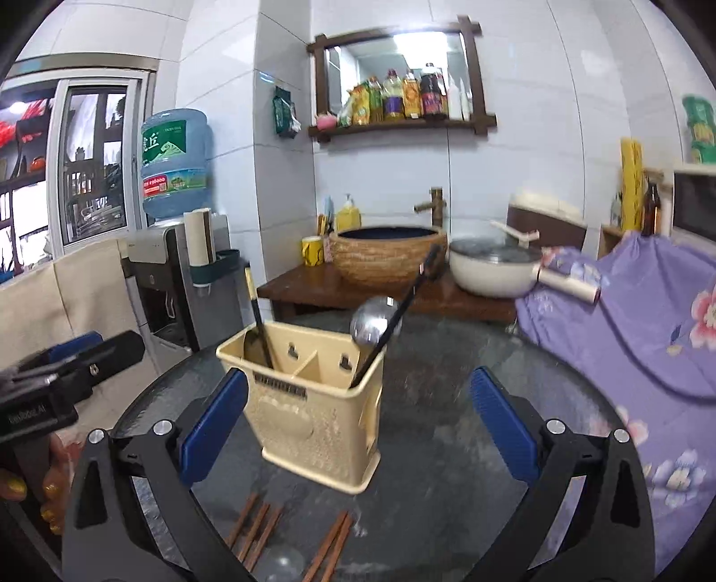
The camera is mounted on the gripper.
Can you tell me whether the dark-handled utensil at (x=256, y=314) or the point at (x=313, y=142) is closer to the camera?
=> The dark-handled utensil at (x=256, y=314), I think.
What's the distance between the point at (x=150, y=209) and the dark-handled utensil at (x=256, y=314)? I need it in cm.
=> They're about 82.7cm apart.
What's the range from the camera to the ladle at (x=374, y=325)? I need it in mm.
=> Around 233mm.
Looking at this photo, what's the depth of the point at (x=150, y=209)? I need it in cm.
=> About 73.2cm.
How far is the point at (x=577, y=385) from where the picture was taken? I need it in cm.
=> Looks like 32.8cm.
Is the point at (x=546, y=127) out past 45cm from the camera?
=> Yes
